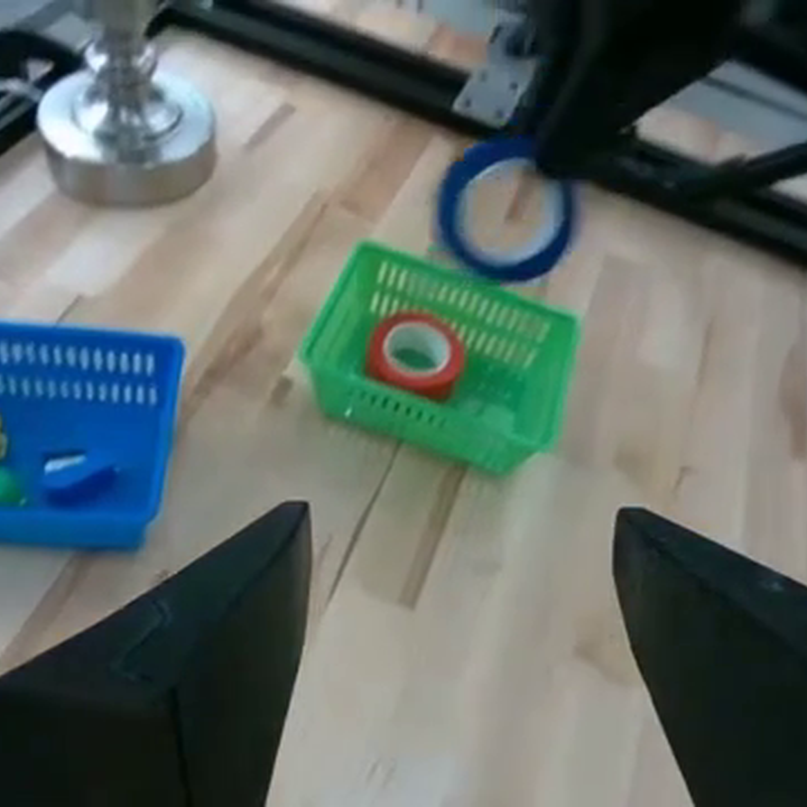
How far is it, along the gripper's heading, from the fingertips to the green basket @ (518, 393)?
40.8 centimeters

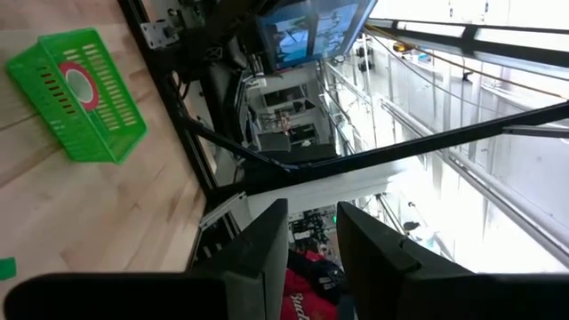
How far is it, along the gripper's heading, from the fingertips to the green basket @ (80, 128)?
25.8 centimeters

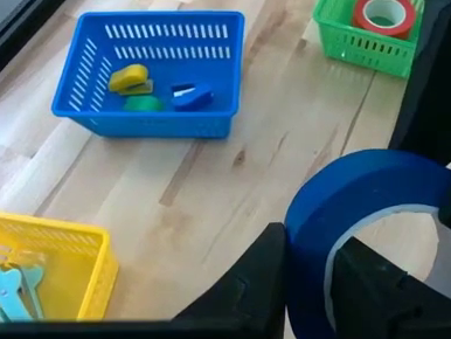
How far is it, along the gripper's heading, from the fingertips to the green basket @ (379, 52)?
31.2 centimeters

